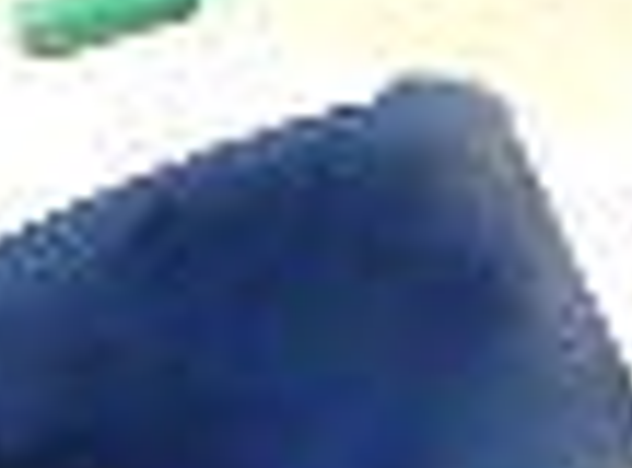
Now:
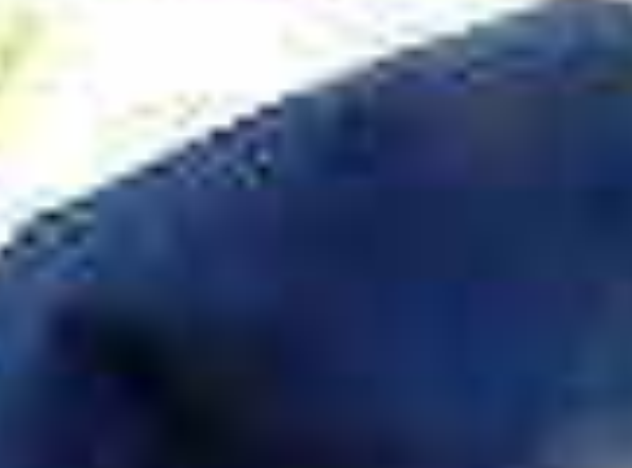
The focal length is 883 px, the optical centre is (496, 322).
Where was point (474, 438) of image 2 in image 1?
out of view
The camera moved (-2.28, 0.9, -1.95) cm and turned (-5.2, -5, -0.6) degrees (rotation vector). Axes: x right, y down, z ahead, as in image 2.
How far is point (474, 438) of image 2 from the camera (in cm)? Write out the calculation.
Match in image 1: out of view, so can't triangulate
Estimated depth ≈ 24.5 cm
